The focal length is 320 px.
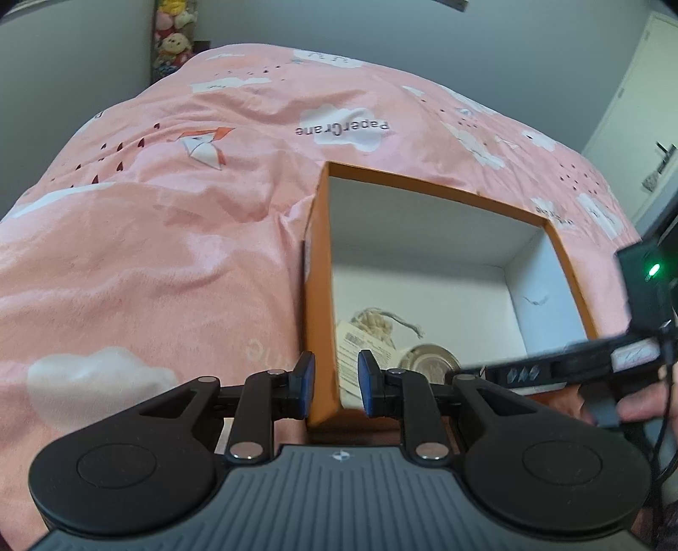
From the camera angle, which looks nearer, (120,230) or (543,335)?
(120,230)

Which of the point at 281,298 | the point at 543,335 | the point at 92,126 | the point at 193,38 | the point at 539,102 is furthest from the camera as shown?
the point at 539,102

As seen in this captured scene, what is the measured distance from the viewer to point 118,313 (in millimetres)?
171

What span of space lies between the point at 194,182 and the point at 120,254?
14.4 cm

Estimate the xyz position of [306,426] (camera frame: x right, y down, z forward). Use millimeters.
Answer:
(-26, 112, 228)

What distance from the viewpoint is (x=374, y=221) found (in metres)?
0.341

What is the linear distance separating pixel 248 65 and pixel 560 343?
0.932 metres

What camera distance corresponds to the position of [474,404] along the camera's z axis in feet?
0.258

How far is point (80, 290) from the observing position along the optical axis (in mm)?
154

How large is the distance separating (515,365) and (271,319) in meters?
0.187

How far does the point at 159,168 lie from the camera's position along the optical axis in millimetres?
320

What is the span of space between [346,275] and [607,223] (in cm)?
92.5

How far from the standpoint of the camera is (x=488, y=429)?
0.064m

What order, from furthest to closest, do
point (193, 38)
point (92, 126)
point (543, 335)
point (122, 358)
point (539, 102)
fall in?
1. point (539, 102)
2. point (193, 38)
3. point (92, 126)
4. point (543, 335)
5. point (122, 358)

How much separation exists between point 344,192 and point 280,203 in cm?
11.1

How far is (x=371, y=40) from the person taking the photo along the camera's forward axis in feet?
4.917

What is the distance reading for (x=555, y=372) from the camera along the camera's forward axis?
153 millimetres

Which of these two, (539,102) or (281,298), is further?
(539,102)

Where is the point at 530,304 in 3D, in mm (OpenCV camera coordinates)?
(255, 29, 366)

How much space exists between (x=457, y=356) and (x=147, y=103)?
67.2cm

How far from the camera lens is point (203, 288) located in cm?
22.8

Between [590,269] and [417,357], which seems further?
[590,269]

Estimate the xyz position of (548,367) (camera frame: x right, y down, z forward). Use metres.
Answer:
(0.127, 0.051, 0.156)
